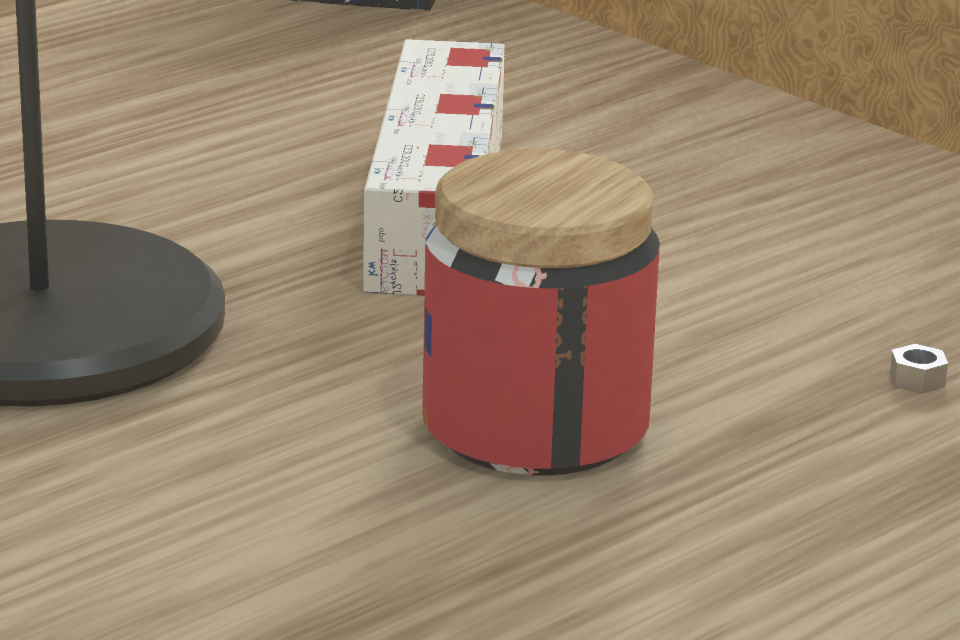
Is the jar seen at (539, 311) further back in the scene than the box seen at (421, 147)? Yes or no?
No.
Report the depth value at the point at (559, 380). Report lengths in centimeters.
About 93.8 centimetres.
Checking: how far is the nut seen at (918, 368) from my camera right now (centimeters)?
About 102.3 centimetres.
